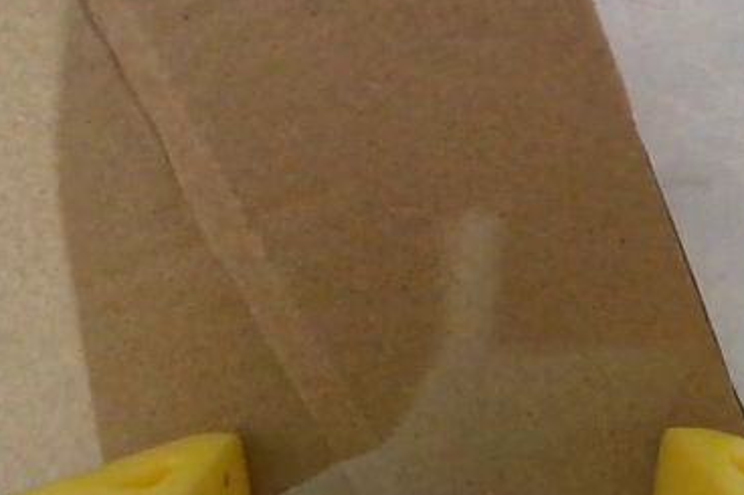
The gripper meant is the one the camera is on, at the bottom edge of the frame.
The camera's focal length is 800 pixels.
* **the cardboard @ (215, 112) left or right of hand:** Left.
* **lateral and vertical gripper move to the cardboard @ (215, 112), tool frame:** 0.025 m left / 0.041 m up.
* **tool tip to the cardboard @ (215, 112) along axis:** 0.011 m.
